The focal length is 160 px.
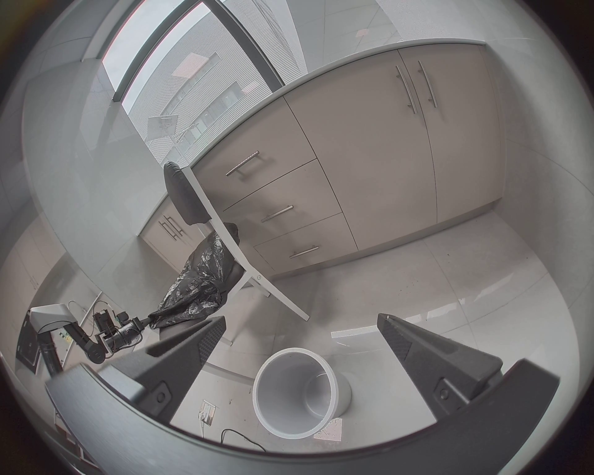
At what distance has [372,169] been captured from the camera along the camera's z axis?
0.47 metres

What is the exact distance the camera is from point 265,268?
0.85 metres

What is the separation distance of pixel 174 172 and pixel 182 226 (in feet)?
1.72

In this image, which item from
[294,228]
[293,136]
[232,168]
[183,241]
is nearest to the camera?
[293,136]

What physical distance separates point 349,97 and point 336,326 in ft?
2.63

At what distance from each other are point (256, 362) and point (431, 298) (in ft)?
2.61

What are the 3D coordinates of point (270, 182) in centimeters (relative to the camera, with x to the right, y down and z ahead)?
(-9.4, -19.6, 55.2)

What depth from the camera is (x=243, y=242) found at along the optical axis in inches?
29.83

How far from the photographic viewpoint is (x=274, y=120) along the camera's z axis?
418mm

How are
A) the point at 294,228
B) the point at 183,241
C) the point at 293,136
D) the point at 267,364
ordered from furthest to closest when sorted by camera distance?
the point at 183,241, the point at 294,228, the point at 293,136, the point at 267,364

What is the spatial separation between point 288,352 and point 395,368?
361mm

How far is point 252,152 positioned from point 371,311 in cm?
73.7

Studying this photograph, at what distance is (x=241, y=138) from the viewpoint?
18.02 inches

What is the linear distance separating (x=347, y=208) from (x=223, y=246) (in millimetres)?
463

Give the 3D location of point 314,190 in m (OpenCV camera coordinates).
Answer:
(0.064, -0.164, 0.552)

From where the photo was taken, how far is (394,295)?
56.4 centimetres

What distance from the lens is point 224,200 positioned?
61.6 cm

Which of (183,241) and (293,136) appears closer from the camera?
(293,136)

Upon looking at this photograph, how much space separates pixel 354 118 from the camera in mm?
387

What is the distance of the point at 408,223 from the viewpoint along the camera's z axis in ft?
1.89

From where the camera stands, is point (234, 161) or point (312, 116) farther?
point (234, 161)

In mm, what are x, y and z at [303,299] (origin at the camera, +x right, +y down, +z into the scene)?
(35, 318, 793)

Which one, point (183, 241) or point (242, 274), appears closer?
point (242, 274)
